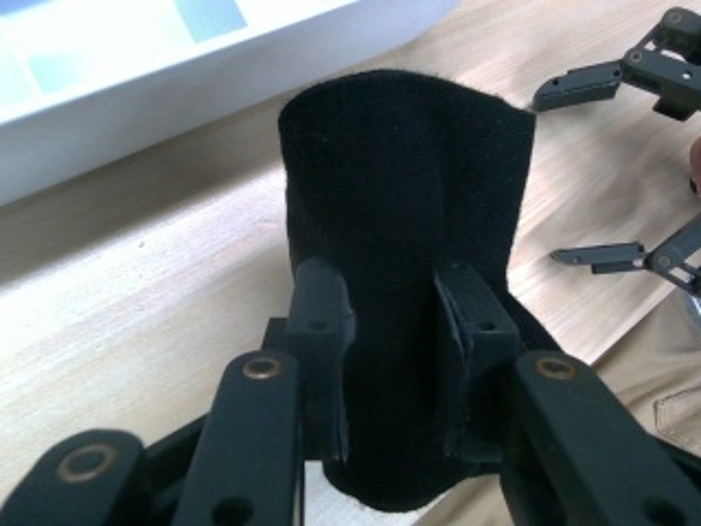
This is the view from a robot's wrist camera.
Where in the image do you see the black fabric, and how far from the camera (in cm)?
(410, 207), 9.2 centimeters

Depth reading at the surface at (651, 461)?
~5.3 centimeters

